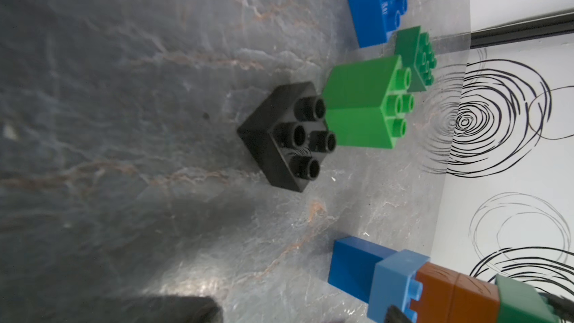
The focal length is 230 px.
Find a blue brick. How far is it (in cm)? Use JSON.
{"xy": [377, 10], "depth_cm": 13.4}
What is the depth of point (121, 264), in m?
0.07
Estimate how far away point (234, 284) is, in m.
0.10
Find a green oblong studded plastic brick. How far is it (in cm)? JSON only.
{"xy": [528, 321], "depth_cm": 10.4}
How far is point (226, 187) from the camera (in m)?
0.09
